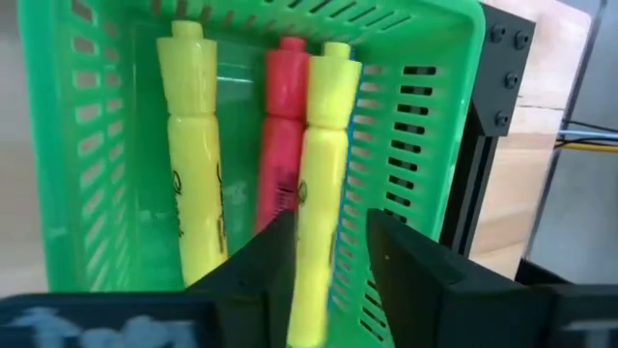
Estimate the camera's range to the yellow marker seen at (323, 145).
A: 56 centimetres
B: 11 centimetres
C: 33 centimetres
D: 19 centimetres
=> B
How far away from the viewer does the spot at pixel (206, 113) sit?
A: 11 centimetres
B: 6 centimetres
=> A
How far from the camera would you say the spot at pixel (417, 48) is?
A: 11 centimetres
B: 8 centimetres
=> A
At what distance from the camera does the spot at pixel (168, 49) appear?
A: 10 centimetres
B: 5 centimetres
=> A
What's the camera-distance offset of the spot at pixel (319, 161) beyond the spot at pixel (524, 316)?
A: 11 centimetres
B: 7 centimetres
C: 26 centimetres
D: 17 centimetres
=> B
